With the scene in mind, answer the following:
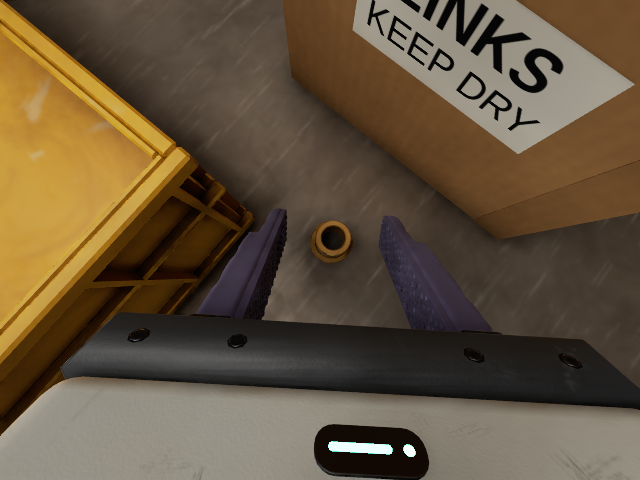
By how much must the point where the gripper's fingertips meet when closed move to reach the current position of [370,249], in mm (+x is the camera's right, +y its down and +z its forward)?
(38, 18, 63)

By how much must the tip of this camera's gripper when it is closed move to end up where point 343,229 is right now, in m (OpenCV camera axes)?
(0.010, 0.000, 0.032)

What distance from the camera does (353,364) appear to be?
66 millimetres

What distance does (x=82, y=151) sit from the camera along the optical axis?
0.273 m

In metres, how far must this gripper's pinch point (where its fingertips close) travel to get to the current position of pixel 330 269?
0.070

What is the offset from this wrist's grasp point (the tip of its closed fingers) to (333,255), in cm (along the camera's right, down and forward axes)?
(0.1, 2.2, 3.0)

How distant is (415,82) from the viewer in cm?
18.5

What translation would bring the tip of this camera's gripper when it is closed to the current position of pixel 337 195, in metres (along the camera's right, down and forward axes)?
(0.007, -0.034, 0.069)

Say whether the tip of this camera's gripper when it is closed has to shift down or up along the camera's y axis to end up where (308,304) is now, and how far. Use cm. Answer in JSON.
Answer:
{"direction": "down", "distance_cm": 6.8}

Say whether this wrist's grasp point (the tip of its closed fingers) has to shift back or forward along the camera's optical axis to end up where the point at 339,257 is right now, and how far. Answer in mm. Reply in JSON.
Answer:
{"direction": "forward", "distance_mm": 58}

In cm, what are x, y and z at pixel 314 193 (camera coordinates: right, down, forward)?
(-0.5, -4.5, 27.7)

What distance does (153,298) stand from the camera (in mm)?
222

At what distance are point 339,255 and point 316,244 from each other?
2.4 centimetres

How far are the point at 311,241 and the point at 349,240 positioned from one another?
0.140 feet

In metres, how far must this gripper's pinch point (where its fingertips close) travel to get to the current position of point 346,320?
0.100

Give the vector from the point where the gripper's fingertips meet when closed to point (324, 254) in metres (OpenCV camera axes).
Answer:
(-0.006, 0.021, 0.041)

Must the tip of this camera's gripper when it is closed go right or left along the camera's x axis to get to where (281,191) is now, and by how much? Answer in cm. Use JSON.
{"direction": "left", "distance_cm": 4.7}

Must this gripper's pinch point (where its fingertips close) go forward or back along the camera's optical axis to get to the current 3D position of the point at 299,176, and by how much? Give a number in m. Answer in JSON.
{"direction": "forward", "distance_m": 0.070}

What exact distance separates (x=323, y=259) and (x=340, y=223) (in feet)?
0.139

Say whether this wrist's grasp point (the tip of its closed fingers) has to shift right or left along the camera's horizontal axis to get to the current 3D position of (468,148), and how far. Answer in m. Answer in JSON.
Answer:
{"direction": "right", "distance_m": 0.094}
